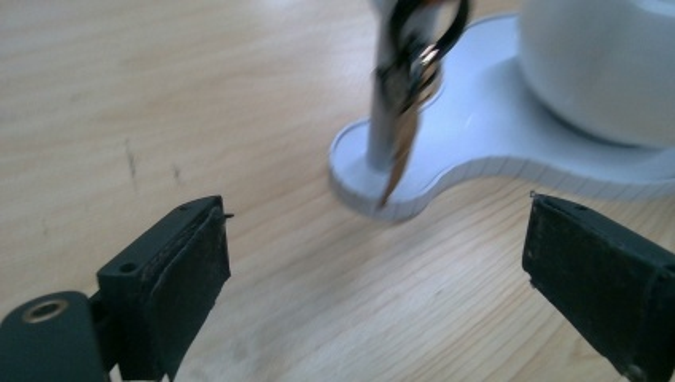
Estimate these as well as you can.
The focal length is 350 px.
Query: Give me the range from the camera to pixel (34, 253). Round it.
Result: Its depth is about 15 centimetres.
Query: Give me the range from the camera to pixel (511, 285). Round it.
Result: Its depth is about 15 centimetres.
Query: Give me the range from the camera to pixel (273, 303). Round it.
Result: Its depth is about 14 centimetres.
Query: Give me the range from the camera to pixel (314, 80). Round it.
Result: Its depth is about 23 centimetres.
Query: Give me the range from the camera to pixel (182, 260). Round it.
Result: Its depth is about 7 centimetres.
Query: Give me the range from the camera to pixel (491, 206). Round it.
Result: Its depth is about 18 centimetres.
